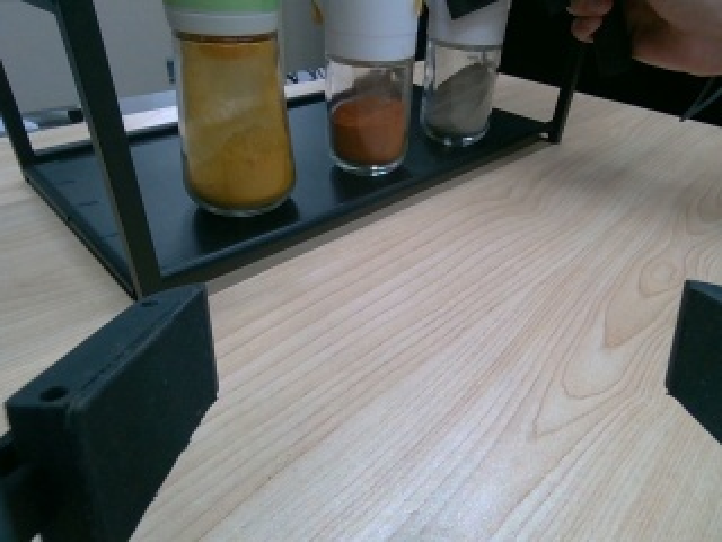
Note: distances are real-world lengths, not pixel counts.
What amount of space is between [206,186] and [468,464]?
0.693 feet

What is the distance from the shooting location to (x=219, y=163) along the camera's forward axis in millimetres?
285

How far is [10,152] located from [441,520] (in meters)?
0.440

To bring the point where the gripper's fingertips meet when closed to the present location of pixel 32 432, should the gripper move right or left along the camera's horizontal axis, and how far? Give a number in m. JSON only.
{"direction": "left", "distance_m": 0.054}

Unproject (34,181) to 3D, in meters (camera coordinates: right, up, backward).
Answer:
(-0.225, 0.062, -0.347)

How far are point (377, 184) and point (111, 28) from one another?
1460 mm

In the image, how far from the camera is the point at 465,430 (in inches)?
7.75

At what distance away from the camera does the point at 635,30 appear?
36.7 cm

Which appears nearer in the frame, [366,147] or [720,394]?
[720,394]

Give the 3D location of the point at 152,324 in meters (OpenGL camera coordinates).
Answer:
(-0.032, -0.008, -0.077)

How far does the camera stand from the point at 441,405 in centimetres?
20.7

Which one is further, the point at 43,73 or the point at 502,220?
the point at 43,73

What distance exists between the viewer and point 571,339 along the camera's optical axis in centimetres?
24.2

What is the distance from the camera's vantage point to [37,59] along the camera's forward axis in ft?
4.479

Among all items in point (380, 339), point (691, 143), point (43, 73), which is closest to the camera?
point (380, 339)

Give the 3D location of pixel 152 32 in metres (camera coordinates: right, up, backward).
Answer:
(-0.636, 0.729, -1.520)

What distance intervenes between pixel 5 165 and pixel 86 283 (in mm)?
197

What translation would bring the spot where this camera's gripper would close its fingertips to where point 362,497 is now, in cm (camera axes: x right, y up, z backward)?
(-1.6, -7.4, -6.1)

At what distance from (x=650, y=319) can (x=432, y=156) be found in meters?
0.212

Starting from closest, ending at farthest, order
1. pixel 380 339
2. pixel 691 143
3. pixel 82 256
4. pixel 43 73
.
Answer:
pixel 380 339 → pixel 82 256 → pixel 691 143 → pixel 43 73

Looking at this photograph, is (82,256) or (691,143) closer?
(82,256)

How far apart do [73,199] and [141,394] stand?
0.989 ft

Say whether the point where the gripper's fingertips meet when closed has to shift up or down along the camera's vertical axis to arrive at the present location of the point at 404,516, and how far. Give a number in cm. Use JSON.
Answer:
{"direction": "down", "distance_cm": 7.8}

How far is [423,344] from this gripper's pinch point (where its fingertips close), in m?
0.130

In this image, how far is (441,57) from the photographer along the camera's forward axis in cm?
39.0

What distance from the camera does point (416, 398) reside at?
210 millimetres

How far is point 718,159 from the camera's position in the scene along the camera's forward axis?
0.459 meters
